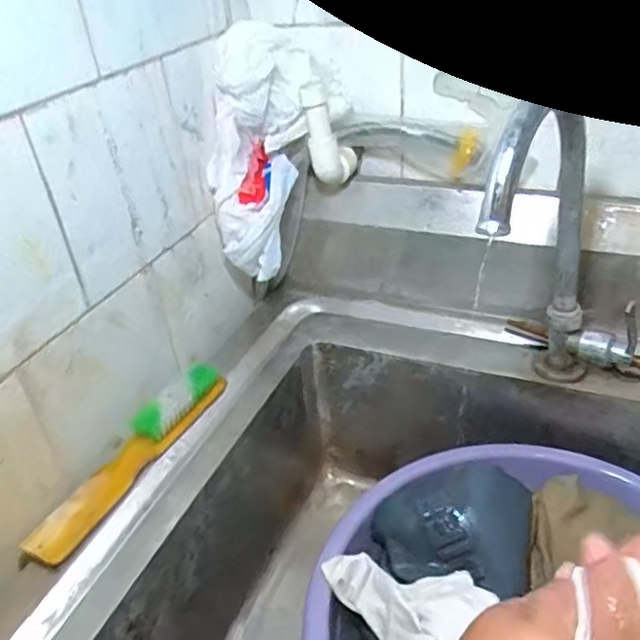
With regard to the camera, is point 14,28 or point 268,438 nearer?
point 14,28

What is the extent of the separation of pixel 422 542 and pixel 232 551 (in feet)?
0.58

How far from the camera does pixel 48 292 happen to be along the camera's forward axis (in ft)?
1.47

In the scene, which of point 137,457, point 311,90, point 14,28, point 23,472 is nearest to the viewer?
point 14,28

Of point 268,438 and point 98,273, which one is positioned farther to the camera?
point 268,438

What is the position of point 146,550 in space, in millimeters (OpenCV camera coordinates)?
(-124, 165, 447)

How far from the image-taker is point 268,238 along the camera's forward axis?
60.6 centimetres

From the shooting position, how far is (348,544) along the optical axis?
0.51 metres

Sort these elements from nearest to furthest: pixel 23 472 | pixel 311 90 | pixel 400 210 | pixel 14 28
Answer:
pixel 14 28 → pixel 23 472 → pixel 311 90 → pixel 400 210

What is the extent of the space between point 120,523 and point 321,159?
14.38 inches

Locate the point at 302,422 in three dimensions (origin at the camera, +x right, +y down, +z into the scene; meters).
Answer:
(-0.018, 0.110, 0.672)

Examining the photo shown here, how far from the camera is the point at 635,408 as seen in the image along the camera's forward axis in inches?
21.15

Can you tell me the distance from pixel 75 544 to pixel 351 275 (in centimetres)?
39.2

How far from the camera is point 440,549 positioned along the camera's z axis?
499mm

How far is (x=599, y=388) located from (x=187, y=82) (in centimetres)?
45.3

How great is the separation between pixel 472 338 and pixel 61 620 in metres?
0.43

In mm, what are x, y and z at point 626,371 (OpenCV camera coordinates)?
(274, 46, 558)

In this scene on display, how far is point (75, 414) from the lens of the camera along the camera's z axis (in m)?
0.49

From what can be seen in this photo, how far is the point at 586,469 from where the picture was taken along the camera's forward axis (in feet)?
1.72

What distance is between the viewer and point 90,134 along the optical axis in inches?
18.00

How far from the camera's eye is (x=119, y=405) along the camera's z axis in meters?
0.54

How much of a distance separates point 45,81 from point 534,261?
1.435 ft
